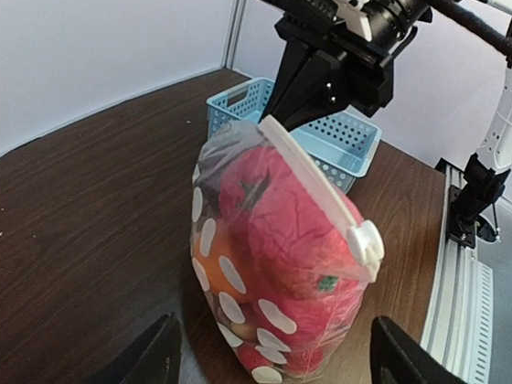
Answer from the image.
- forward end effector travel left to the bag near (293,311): 5.8 cm
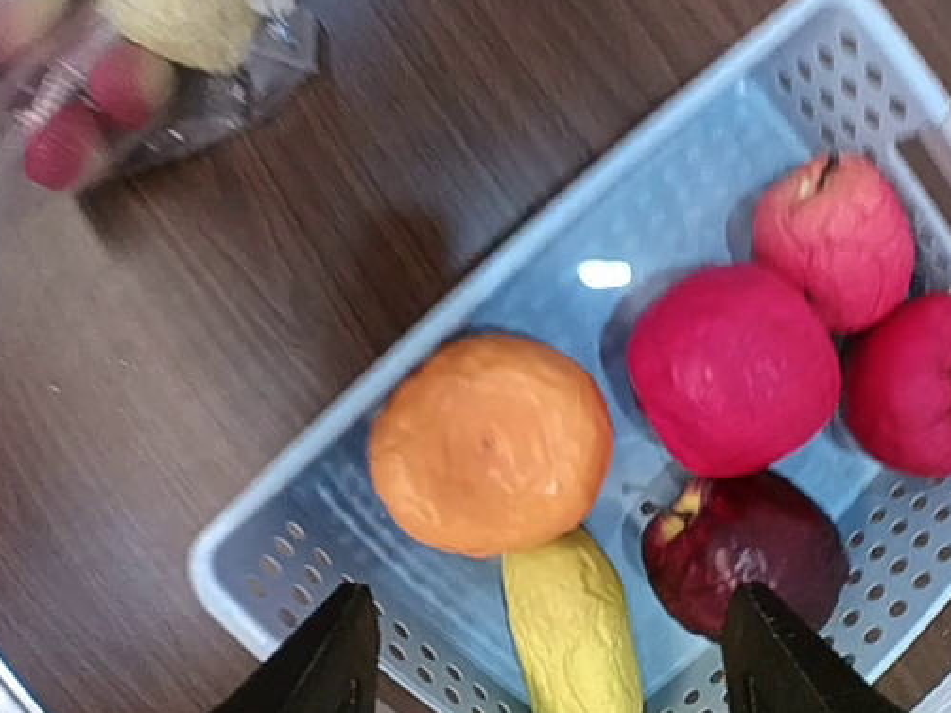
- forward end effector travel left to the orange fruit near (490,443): 9.6 cm
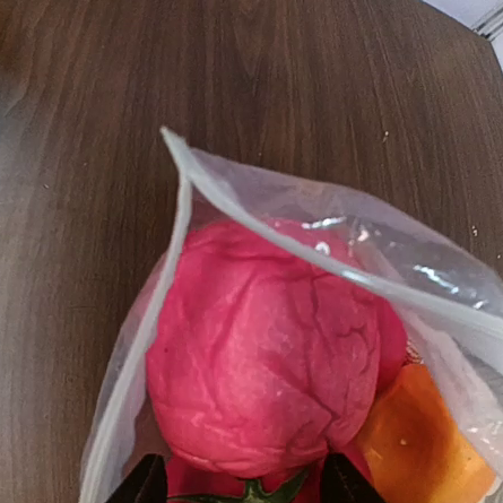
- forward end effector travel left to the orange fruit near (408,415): 4.9 cm
